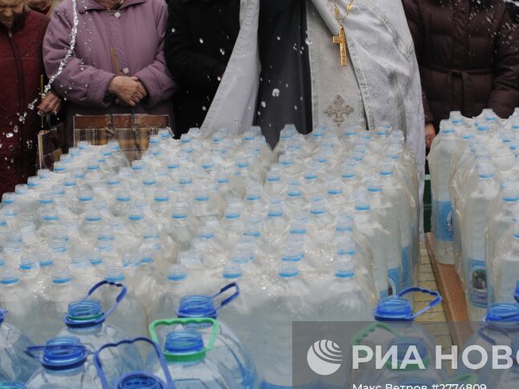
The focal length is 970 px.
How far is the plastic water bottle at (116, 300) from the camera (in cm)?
209.4
